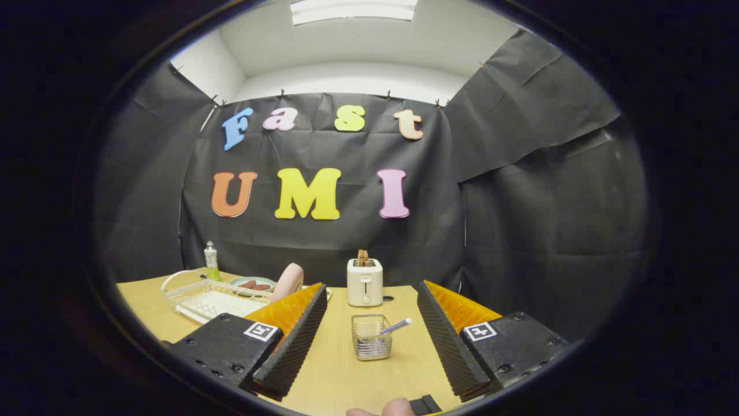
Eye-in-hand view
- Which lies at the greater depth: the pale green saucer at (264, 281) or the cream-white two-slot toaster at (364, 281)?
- the pale green saucer
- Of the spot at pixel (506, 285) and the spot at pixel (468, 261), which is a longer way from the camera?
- the spot at pixel (468, 261)
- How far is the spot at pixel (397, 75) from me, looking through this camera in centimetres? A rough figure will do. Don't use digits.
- one hundred eight centimetres
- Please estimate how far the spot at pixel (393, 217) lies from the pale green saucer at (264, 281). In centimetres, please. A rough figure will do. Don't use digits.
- seventy-four centimetres
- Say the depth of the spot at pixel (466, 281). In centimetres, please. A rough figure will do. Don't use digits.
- eighty-nine centimetres
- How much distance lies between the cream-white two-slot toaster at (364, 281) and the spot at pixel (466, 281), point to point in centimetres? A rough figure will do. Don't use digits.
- sixty-seven centimetres
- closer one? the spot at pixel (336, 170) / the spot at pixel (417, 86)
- the spot at pixel (336, 170)
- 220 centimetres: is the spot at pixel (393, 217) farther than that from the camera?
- no
